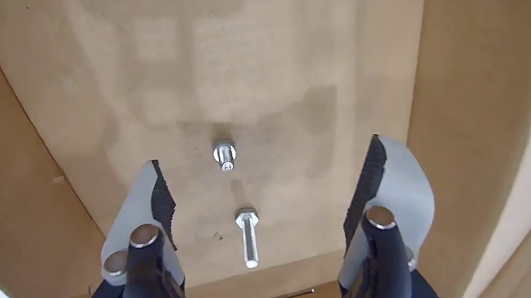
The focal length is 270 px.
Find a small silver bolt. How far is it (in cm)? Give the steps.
Position in the image: (223, 153)
Endpoints: (224, 140), (224, 171)
Size in pixels = 171 - 140 = 31 px
True size ~ 1.7 cm
Distance = focal length * true size / size in pixels = 270 * 1.7 / 31 = 14.8 cm
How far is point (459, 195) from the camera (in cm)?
14.6
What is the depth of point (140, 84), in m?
0.127
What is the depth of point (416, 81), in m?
0.152
